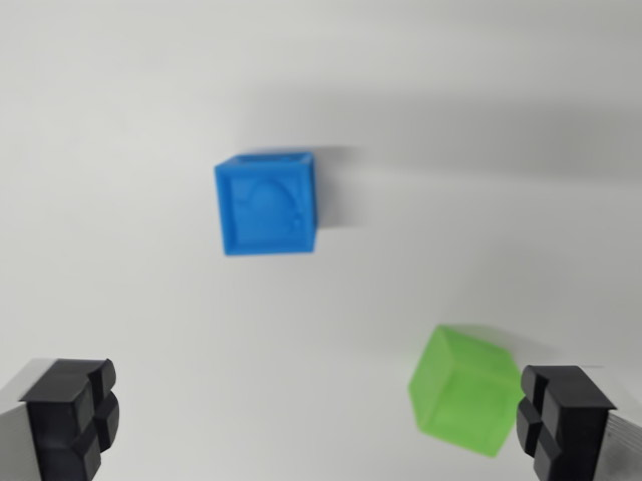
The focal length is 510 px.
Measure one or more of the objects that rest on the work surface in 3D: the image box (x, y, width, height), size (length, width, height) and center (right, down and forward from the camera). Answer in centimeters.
1. blue cube: [215, 152, 102, 103], [5.5, 5.5, 5.1], [-3.0, -2.6, 31.8] cm
2. green cube: [409, 326, 114, 131], [5.7, 5.7, 5.3], [9.6, 9.7, 34.4] cm

